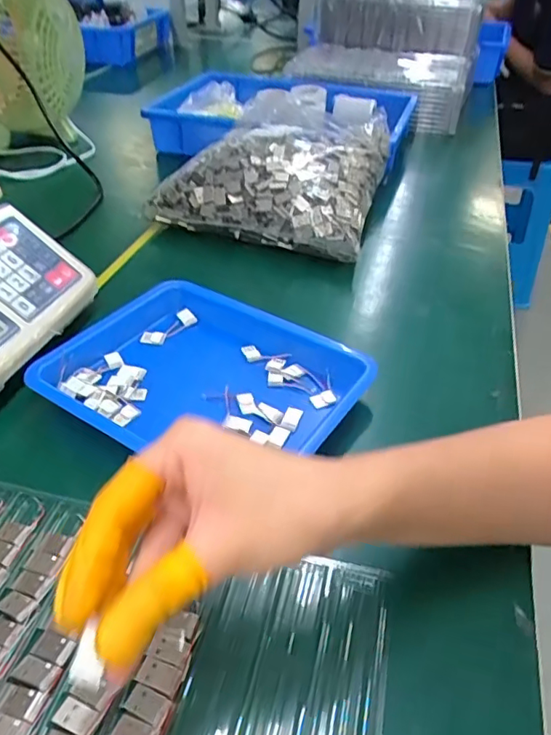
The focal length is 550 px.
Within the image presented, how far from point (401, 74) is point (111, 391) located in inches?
27.52

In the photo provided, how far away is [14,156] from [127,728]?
2.410ft

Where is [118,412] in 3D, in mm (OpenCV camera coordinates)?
(-112, 32, 391)

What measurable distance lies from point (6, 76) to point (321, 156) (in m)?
0.415

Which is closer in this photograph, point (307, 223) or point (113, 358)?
point (113, 358)

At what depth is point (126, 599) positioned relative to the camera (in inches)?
7.75

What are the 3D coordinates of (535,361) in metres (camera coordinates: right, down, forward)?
(1.015, -0.024, 2.147)

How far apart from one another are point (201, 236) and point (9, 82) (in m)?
0.336

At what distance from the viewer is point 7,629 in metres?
0.276

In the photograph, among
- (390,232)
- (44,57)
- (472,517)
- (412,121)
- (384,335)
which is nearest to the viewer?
(472,517)

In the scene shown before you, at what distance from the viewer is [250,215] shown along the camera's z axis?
55.9cm

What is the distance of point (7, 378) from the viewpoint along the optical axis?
388 mm

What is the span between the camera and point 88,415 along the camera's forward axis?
366 mm

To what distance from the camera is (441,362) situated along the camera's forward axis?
52.4cm

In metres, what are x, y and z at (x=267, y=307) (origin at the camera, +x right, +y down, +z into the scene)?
(-0.008, -0.066, 0.608)

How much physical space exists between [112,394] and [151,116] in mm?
478

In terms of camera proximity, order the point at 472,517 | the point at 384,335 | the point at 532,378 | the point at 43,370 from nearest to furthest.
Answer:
1. the point at 472,517
2. the point at 43,370
3. the point at 384,335
4. the point at 532,378

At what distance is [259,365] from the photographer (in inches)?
17.26

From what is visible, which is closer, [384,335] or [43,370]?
[43,370]

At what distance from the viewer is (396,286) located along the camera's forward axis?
54.6cm

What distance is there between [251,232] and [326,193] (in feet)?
0.279

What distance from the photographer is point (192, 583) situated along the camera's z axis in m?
0.204

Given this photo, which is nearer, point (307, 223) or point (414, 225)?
point (307, 223)
